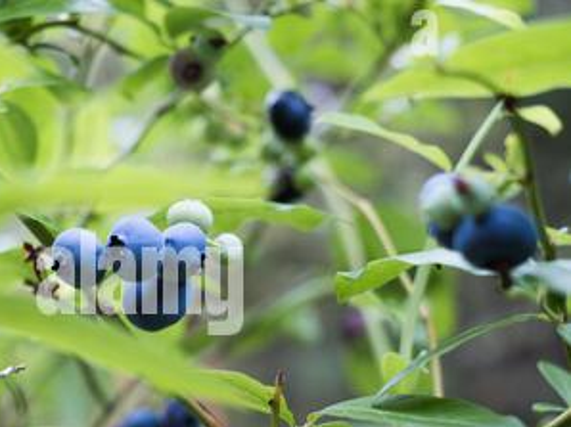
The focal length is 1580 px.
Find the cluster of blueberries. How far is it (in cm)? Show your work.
Pixel: (140, 261)
Endpoints: (52, 269), (204, 257)
Span in pixels = sqrt((204 - 52)^2 + (269 - 257)^2) = 152 px
Real span: about 2.6 cm
Distance from the camera = focal length * real span / span in pixels = 1580 * 2.6 / 152 = 27.0 cm
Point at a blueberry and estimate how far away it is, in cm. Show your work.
Pixel: (497, 238)
Endpoints: (455, 242), (537, 236)
Span in pixels = sqrt((537 - 455)^2 + (242 - 236)^2) = 82 px
Real span: about 1.3 cm
Distance from the camera = focal length * real span / span in pixels = 1580 * 1.3 / 82 = 25.0 cm
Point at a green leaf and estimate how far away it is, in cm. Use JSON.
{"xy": [115, 351], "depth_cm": 20.9}
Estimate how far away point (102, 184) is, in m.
0.20
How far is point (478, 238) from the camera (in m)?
0.25
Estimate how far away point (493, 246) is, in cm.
24.6
